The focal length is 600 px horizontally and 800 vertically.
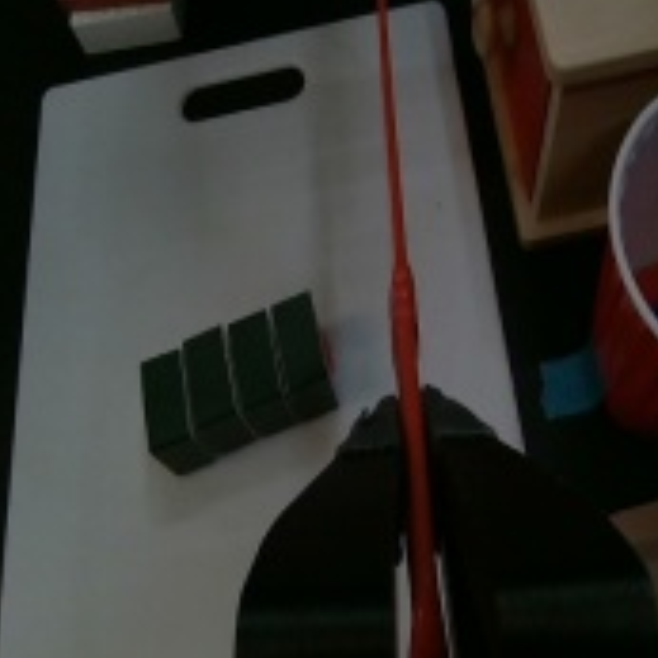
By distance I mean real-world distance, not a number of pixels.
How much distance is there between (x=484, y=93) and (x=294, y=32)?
13.5cm

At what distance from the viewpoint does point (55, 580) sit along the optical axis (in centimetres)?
31.6

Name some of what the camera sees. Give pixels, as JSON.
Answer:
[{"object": "red knife", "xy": [393, 211]}]

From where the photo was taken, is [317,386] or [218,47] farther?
[218,47]

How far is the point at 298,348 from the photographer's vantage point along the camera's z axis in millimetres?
291

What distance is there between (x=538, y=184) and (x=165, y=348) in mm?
218

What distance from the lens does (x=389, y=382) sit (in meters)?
0.320

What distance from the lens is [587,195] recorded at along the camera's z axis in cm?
31.0

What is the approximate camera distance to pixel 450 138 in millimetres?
366

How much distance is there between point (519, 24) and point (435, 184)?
3.29 inches

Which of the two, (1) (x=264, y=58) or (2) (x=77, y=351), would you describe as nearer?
(2) (x=77, y=351)

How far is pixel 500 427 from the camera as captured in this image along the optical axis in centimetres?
30.2

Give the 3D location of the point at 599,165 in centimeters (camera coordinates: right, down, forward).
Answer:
(13.7, -6.2, 29.2)

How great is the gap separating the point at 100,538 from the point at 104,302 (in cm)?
10.7

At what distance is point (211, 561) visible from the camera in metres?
0.304

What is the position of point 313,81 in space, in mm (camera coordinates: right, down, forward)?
(-9, -122, 399)

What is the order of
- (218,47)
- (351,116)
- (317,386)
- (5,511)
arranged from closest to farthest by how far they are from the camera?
1. (317,386)
2. (5,511)
3. (351,116)
4. (218,47)

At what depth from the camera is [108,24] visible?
426 mm
